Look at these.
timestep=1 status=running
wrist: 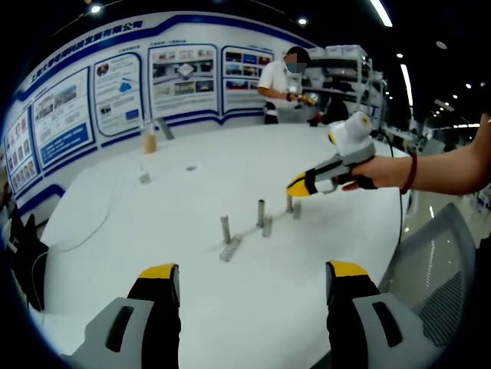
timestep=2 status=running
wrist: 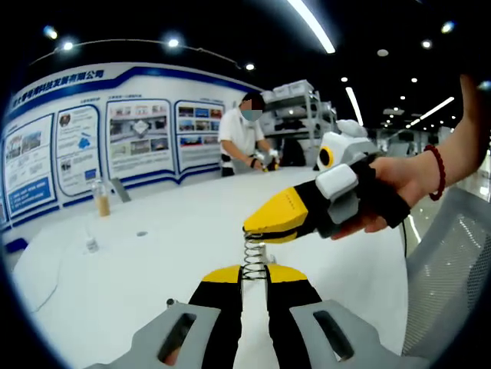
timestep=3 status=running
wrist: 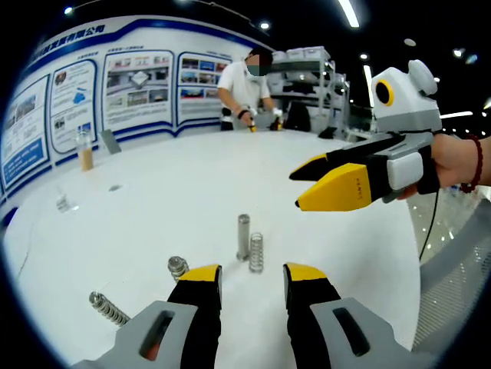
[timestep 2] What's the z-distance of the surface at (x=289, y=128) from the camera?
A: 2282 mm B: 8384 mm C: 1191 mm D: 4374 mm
A

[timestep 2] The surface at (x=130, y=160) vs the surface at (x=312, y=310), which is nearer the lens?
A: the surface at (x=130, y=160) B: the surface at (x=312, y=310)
B

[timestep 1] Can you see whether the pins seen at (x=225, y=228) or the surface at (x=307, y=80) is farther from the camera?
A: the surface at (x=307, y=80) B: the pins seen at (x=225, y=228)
A

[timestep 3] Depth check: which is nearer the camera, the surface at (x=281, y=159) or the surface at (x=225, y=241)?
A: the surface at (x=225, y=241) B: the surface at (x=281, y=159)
A

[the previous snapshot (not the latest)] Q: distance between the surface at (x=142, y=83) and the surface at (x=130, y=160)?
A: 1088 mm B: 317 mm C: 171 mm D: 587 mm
A

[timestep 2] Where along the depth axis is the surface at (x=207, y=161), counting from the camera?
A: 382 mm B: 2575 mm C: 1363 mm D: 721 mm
B

